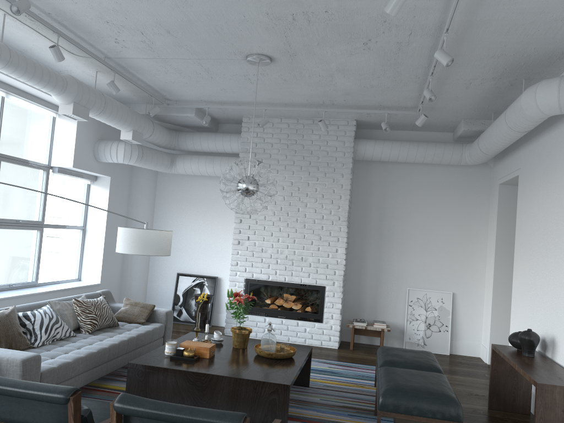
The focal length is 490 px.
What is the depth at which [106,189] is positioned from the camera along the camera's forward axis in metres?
7.23

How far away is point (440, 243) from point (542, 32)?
12.7 feet

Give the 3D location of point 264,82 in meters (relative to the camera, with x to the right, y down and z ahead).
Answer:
(-0.20, -1.47, 5.58)

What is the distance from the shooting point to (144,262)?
25.8ft

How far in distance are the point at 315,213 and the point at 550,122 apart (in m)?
3.18

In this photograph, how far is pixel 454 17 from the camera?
3460 mm

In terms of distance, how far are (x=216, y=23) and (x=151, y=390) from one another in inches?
119

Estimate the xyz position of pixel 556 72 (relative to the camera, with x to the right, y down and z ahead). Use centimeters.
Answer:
(256, -130, 455)

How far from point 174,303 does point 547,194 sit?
17.9 feet

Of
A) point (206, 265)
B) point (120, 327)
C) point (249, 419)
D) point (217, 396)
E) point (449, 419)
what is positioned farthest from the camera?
point (206, 265)

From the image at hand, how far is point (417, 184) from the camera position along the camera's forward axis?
23.9ft

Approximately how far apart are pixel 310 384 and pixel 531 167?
3307 mm

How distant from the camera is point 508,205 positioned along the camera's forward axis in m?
6.65

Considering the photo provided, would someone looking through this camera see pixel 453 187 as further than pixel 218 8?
Yes

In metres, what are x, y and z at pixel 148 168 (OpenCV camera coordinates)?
(-1.98, -0.63, 7.26)

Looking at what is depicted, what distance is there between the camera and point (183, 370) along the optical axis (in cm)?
378

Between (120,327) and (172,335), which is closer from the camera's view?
(120,327)

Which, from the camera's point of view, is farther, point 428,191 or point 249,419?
point 428,191

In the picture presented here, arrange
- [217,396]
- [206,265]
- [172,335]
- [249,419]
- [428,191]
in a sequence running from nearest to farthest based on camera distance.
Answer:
[249,419] < [217,396] < [172,335] < [428,191] < [206,265]

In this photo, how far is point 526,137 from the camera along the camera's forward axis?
18.2ft

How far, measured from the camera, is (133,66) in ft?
17.6

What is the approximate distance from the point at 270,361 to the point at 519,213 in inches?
134

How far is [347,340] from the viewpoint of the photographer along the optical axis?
7.31m
